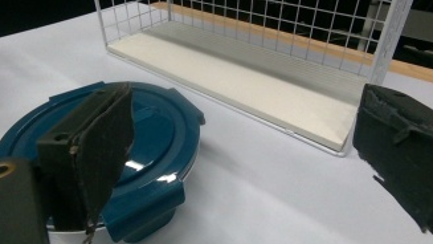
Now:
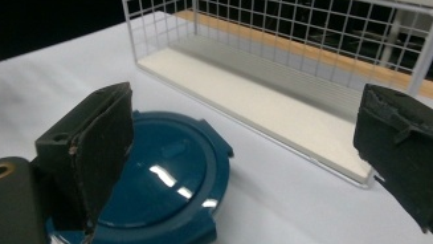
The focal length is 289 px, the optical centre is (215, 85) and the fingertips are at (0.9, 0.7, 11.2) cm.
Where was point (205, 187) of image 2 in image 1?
[173, 150]
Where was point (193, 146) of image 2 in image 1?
[162, 113]
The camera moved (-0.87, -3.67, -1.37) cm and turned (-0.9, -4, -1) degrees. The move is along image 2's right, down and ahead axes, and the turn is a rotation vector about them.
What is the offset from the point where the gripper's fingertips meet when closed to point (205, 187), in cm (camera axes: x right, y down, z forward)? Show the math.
Same point in image 1: (173, 150)
Lens distortion: small
Without the rotation = (173, 150) rotated by (0.9, 4, 1) degrees = (192, 144)
Disparity in y = 144 − 187 = -43 px
Pixels from centre = 144 − 85 = 59 px
Depth = (focal length × move down − pixels from centre × move ahead) / disparity = (289 × (-3.67) − 59 × (-1.37)) / (-43) = (-1060.63 − (-80.83)) / (-43) = -979.8 / (-43) = 22.8 cm
Right of the camera = (x − centre x) × depth / focal length = (205 − 215) × 22.8 / 289 = -0.8 cm
Down from the camera = (y − centre y) × depth / focal length = (187 − 85) × 22.8 / 289 = 8.0 cm
From the fingertips = (right, down, depth) − fingertips = (-0.8, 8.0, 22.8) − (0.9, 0.7, 11.2) = (-1.7, 7.3, 11.6) cm
Is that point where the fingertips would close? no
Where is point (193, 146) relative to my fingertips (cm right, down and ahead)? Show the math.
Same point in image 1: (162, 113)
Lens distortion: small
Without the rotation = (162, 113) rotated by (0.9, 4, 1) degrees = (182, 107)
Disparity in y = 107 − 146 = -39 px
Pixels from centre = 107 − 85 = 22 px
Depth = (focal length × move down − pixels from centre × move ahead) / disparity = (289 × (-3.67) − 22 × (-1.37)) / (-39) = (-1060.63 − (-30.14)) / (-39) = -1030.49 / (-39) = 26.4 cm
Right of the camera = (x − centre x) × depth / focal length = (193 − 215) × 26.4 / 289 = -2.0 cm
Down from the camera = (y − centre y) × depth / focal length = (146 − 85) × 26.4 / 289 = 5.6 cm
From the fingertips = (right, down, depth) − fingertips = (-2.0, 5.6, 26.4) − (0.9, 0.7, 11.2) = (-2.9, 4.9, 15.2) cm
Is that point where the fingertips would close? no
